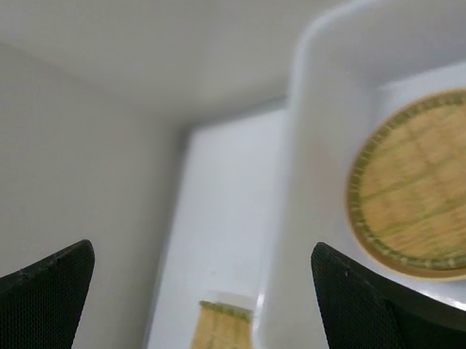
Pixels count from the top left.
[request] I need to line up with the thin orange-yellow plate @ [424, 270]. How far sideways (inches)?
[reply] Best guess: 7.9 inches right.
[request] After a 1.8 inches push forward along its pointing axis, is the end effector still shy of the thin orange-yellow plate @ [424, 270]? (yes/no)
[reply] Yes.
